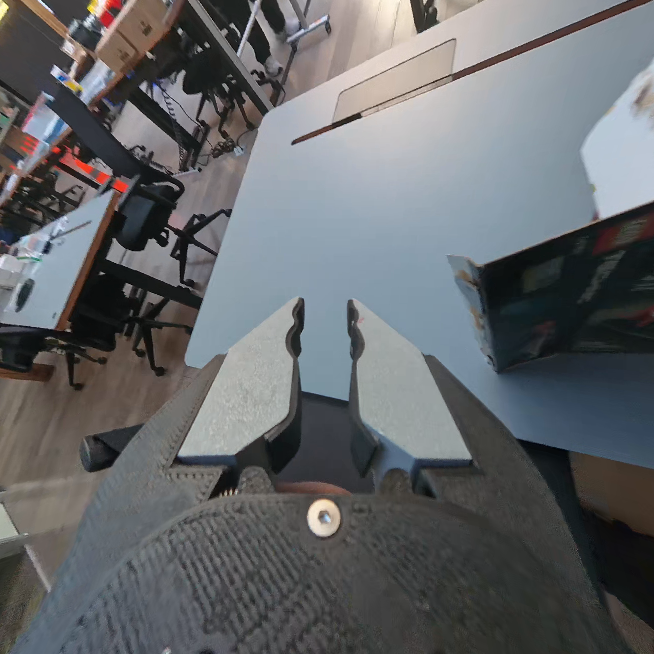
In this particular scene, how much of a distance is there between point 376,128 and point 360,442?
2.130 ft

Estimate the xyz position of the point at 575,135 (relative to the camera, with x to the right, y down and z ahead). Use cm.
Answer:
(32.3, -24.9, 35.6)

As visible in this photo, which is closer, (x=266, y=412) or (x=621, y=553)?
(x=266, y=412)

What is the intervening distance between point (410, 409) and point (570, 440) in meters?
0.310

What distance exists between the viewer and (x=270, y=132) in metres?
0.761

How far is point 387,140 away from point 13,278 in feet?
9.061

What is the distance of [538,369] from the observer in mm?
304

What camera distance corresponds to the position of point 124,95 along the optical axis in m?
2.091

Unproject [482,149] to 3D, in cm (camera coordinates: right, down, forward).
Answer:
(23.8, -27.2, 41.9)

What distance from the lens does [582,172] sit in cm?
34.0

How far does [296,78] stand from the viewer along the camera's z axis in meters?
2.277

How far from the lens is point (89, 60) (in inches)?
188.15

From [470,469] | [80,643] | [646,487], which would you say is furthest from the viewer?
[646,487]

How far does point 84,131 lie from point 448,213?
2.169 meters

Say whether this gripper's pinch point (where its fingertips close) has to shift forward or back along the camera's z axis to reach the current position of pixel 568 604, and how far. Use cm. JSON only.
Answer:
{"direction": "back", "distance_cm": 10.9}

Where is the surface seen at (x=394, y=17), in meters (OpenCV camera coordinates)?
(0.453, -2.067, 1.831)

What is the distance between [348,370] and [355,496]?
37.1 centimetres

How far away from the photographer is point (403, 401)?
78mm

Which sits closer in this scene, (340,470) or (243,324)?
(340,470)

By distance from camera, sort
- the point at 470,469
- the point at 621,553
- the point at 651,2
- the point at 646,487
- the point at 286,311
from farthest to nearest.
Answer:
the point at 646,487 > the point at 621,553 > the point at 651,2 > the point at 286,311 > the point at 470,469

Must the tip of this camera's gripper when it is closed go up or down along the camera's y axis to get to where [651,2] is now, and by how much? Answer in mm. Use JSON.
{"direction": "up", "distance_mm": 409}

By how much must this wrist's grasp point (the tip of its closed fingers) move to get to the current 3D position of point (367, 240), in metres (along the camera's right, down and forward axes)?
(0.071, -0.135, 0.327)

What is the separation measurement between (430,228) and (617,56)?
306mm

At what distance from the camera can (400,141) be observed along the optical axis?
20.00 inches

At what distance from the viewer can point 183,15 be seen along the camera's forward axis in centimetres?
162.0

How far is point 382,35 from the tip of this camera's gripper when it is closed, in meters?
2.602

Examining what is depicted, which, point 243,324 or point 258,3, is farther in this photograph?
point 258,3
